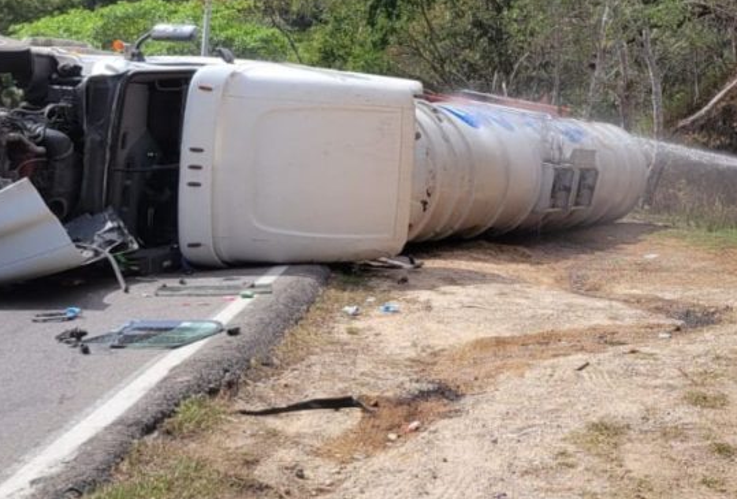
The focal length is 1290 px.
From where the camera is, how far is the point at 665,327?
9.36m

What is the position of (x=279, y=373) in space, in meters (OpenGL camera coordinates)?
(-0.50, -0.69, -7.18)

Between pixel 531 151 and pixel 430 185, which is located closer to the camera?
pixel 430 185

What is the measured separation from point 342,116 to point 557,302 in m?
2.49

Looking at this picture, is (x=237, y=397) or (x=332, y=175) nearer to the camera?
(x=237, y=397)

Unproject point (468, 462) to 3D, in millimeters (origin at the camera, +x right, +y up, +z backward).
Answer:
(418, -894, -5412)

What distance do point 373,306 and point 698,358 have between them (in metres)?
2.98

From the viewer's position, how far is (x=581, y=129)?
18269 mm

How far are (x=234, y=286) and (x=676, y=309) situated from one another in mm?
3673

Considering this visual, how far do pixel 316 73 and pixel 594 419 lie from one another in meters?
6.02

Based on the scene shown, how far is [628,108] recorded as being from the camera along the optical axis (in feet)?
91.7

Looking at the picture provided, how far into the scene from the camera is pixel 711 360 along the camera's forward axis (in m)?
7.60

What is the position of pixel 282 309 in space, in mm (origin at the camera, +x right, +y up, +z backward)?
(-594, -415, -8878)

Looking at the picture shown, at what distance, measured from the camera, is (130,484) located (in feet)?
16.1

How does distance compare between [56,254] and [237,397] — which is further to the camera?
[56,254]

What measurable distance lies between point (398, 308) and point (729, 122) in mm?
24981

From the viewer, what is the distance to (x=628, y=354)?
7.75 metres

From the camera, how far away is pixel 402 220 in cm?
1168

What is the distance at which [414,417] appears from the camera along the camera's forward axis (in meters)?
6.36

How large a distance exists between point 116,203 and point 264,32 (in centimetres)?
2527

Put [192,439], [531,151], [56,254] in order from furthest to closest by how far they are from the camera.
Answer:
1. [531,151]
2. [56,254]
3. [192,439]

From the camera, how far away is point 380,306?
990cm

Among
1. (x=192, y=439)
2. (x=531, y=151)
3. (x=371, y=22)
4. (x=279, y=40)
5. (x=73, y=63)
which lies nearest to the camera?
(x=192, y=439)
